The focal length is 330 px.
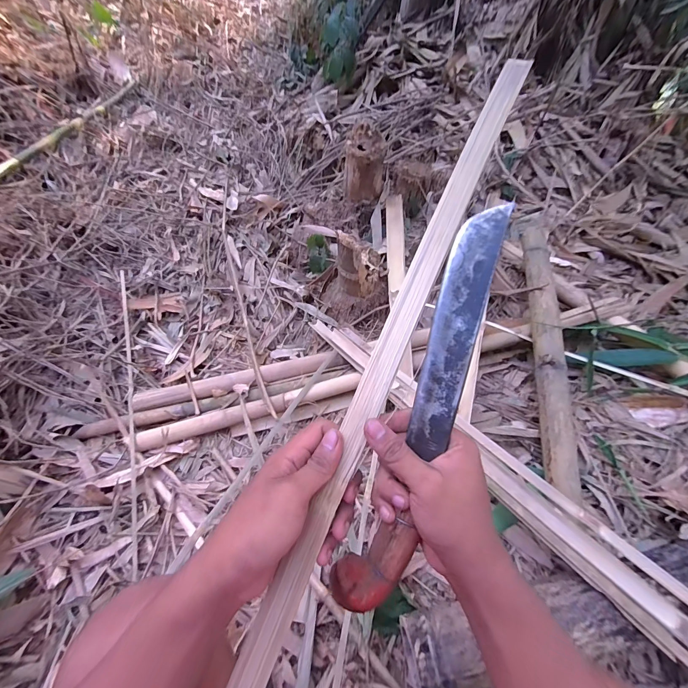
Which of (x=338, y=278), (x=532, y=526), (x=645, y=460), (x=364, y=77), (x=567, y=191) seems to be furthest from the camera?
(x=364, y=77)

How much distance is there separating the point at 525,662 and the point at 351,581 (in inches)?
4.95

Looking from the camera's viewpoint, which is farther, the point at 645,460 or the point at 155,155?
the point at 155,155

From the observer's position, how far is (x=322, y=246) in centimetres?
107.4

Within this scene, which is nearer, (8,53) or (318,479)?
(318,479)

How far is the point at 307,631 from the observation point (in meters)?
0.558

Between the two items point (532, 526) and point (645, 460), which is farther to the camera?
point (645, 460)

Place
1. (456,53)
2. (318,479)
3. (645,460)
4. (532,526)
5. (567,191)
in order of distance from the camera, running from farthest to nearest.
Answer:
(456,53) > (567,191) > (645,460) > (532,526) > (318,479)

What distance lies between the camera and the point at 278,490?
22.2 centimetres

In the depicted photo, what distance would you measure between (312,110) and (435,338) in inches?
61.18

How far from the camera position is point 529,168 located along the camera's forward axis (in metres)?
1.126

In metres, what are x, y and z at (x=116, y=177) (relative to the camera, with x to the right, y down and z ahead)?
(-0.986, -0.720, 1.432)

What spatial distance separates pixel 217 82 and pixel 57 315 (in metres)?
1.998

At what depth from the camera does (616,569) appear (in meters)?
0.527

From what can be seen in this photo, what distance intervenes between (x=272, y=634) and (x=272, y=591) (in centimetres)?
2.4

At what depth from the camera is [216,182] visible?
4.733ft

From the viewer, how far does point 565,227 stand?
1.056 metres

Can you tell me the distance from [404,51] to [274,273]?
3.733 feet

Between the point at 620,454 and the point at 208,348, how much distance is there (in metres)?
1.066

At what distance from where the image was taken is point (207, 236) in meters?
1.229

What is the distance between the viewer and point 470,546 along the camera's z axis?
0.223m

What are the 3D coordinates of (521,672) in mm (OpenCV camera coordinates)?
(111, 206, 207)

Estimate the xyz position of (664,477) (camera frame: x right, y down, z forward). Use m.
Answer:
(0.664, 0.276, 0.683)
